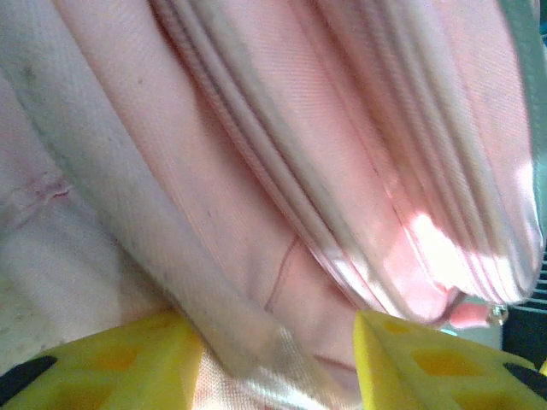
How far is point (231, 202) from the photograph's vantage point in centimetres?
8.9

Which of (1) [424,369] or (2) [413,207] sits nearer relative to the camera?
(1) [424,369]

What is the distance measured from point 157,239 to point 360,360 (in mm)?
60

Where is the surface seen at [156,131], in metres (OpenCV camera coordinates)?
(-0.026, -0.016, 0.074)

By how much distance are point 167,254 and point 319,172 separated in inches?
1.74

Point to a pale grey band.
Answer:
[128,222]

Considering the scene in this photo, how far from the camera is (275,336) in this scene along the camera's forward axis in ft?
0.28

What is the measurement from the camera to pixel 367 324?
3.16 inches

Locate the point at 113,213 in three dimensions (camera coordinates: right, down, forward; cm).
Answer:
(-3.3, 0.2, 6.7)

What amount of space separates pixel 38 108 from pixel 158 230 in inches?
1.25

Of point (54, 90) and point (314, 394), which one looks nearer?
point (54, 90)

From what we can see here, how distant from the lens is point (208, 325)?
7.7 centimetres

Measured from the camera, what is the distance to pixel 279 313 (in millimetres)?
97

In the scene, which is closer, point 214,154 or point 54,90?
point 54,90

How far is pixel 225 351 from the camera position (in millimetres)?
80

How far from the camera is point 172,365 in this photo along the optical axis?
0.228 ft

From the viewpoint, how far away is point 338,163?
0.310 ft

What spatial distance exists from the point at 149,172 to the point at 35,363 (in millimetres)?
42
